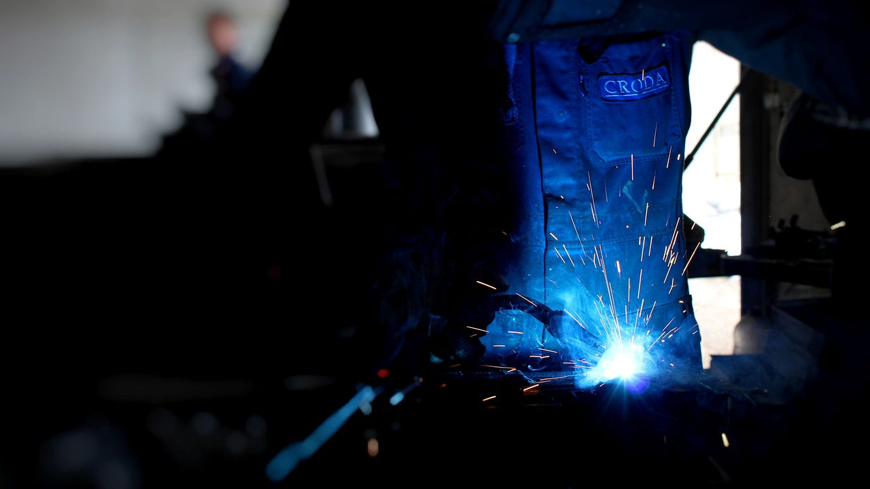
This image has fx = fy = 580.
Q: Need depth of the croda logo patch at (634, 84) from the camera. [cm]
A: 92.5
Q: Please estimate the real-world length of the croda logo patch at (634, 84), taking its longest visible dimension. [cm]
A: 11.5
